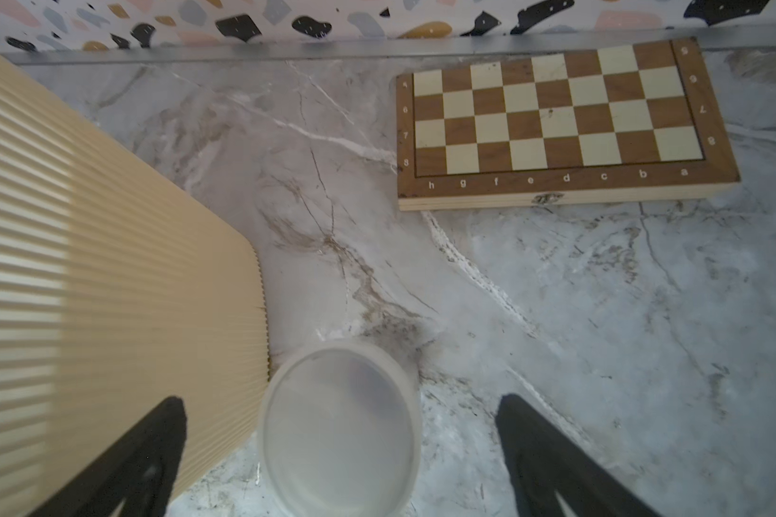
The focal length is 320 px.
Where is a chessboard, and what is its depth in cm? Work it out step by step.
Location: (600, 125)
Edge pixels: (558, 53), (570, 202)
Apparent size = sqrt((570 - 558)^2 + (202 - 53)^2) = 149 px
Actual size ≈ 12.4 cm
Distance = focal length * actual size / apparent size = 320 * 12.4 / 149 = 26.6 cm
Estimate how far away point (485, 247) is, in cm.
27.7
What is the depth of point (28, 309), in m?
0.101
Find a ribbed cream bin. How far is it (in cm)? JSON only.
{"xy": [79, 297], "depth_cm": 12.0}
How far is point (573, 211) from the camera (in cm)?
26.9
